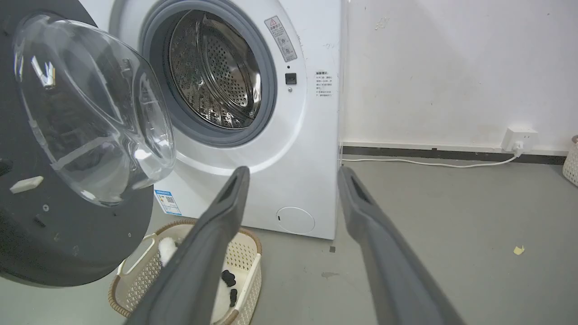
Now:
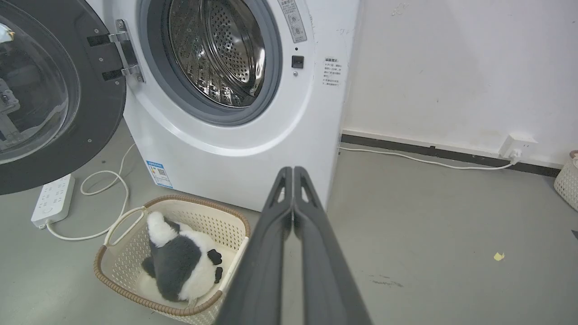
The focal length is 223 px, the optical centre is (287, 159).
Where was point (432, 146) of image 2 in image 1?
[434, 148]
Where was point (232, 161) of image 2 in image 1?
hidden
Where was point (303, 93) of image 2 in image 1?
[299, 107]
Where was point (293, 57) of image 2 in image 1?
[286, 74]
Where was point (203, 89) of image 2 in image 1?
[205, 116]
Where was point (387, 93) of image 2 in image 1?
[381, 102]
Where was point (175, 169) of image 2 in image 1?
[183, 195]
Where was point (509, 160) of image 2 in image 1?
[513, 153]
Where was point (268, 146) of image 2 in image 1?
[271, 162]
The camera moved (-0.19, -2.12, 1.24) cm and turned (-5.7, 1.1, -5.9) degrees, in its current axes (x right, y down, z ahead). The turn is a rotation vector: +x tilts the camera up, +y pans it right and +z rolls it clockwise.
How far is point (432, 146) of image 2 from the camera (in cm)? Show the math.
In image 1: (434, 148)
Lens distortion: small
Corrected for the turn = (434, 148) rotated by (5.7, -1.1, 5.9) degrees = (430, 141)
Shift in y = 141 - 146 = -5 px, too small to triangulate
Depth by eye: about 95.4 cm
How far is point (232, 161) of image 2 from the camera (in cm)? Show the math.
In image 1: hidden, so can't triangulate
Depth by eye: about 59.4 cm
